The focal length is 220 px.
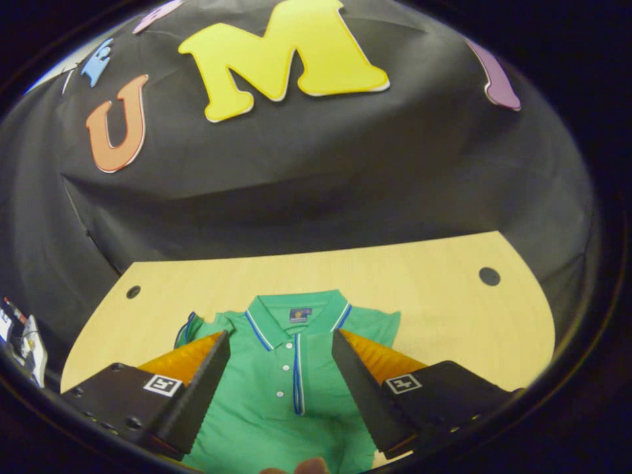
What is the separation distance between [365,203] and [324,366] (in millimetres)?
339

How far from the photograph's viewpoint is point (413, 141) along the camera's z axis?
1.046 ft

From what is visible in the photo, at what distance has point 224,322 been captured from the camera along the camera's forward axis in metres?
0.295

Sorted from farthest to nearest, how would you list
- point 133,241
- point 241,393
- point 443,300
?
1. point 133,241
2. point 443,300
3. point 241,393

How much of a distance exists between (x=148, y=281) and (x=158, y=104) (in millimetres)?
510

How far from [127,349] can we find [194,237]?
0.385 metres

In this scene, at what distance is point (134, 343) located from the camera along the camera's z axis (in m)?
0.249

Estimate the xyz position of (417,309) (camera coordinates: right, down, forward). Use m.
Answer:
(0.174, 0.131, 0.301)

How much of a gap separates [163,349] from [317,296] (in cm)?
30.8

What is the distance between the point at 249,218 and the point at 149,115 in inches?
15.32

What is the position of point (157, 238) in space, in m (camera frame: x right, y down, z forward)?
(-0.489, 0.002, 0.519)

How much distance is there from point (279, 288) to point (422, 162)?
15.23 inches

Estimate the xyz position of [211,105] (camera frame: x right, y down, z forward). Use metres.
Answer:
(-0.183, -0.292, 0.292)

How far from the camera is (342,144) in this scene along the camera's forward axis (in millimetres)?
338

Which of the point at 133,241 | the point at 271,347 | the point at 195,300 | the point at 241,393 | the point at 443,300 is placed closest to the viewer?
the point at 241,393

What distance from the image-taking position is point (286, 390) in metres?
0.202

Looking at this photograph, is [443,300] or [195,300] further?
[195,300]

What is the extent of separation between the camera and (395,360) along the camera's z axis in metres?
0.094

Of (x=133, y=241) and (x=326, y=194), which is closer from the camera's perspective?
(x=326, y=194)

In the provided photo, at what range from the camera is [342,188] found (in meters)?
0.401

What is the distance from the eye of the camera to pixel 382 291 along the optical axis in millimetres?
346

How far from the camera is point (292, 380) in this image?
215 millimetres

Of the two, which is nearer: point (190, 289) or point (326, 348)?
point (326, 348)
